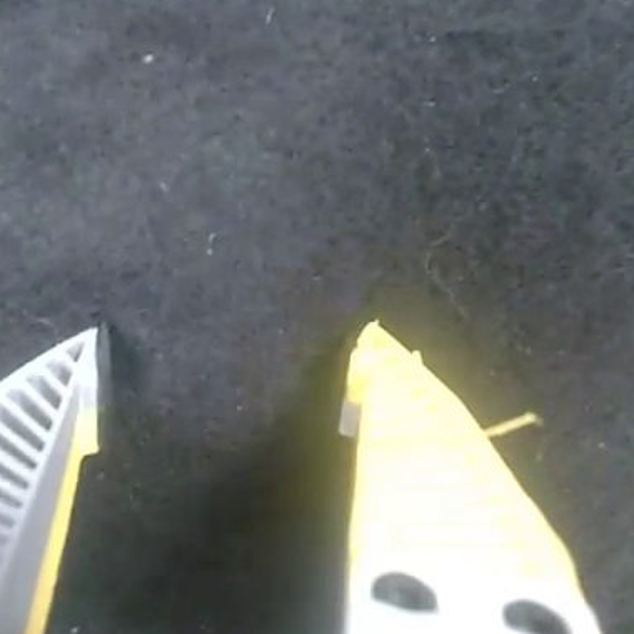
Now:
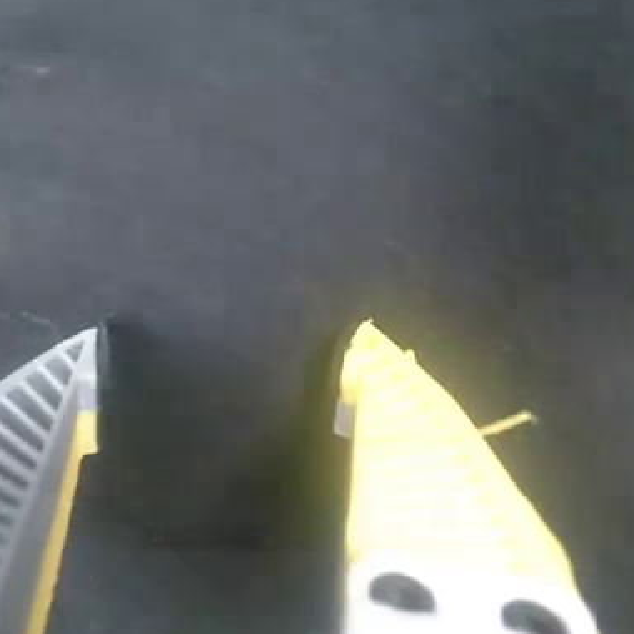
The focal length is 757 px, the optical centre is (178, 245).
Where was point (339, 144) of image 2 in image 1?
[441, 185]
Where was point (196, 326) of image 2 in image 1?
[263, 342]
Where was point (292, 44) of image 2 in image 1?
[416, 77]
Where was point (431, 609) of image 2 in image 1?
on the gripper
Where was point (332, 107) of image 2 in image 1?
[442, 148]
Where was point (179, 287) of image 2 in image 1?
[255, 299]
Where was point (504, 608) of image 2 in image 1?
on the gripper
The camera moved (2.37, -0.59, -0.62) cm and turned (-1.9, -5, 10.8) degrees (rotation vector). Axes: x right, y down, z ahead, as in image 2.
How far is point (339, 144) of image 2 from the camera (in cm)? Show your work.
Same point in image 1: (441, 185)
Lens distortion: small
With the camera's turn undone = (441, 185) rotated by (1.9, 5, -10.8) degrees = (499, 101)
Parallax in x = 499 - 339 = 160 px
Pixels from centre = 499 - 178 = 321 px
Depth = (focal length × move right - pixels from centre × move ahead) / parallax = (757 × 2.37 - 321 × (-0.62)) / 160 = (1794.09 - (-199.02)) / 160 = 1993.11 / 160 = 12.5 cm
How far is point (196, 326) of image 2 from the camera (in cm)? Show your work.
Same point in image 1: (263, 342)
Lens distortion: small
With the camera's turn undone = (263, 342) rotated by (1.9, 5, -10.8) degrees = (345, 294)
Parallax in x = 345 - 196 = 149 px
Pixels from centre = 345 - 178 = 167 px
Depth = (focal length × move right - pixels from centre × move ahead) / parallax = (757 × 2.37 - 167 × (-0.62)) / 149 = (1794.09 - (-103.54)) / 149 = 1897.63 / 149 = 12.7 cm
